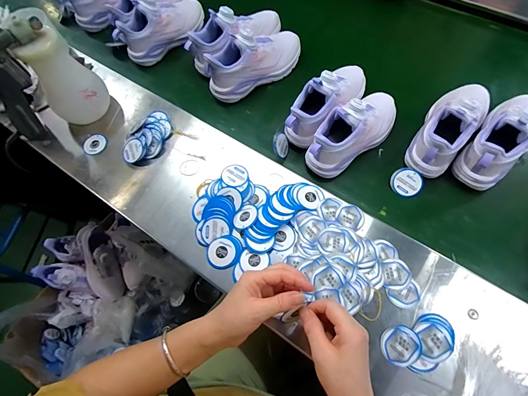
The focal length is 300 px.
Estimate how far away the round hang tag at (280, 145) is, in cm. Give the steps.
Edge pixels: (281, 131), (281, 158)
True span ≈ 5.1 cm
Span in the image = 158 − 131 = 27 px
Distance from the camera = focal length × true span / span in the image = 300 × 5.1 / 27 = 56.7 cm
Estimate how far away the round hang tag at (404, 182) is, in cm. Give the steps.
Edge pixels: (389, 182), (423, 182)
True span ≈ 6.0 cm
Span in the image = 423 − 389 = 34 px
Distance from the camera = focal length × true span / span in the image = 300 × 6.0 / 34 = 52.9 cm
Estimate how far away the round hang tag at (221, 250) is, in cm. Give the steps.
Edge pixels: (223, 235), (223, 269)
True span ≈ 5.5 cm
Span in the image = 269 − 235 = 34 px
Distance from the camera = focal length × true span / span in the image = 300 × 5.5 / 34 = 48.5 cm
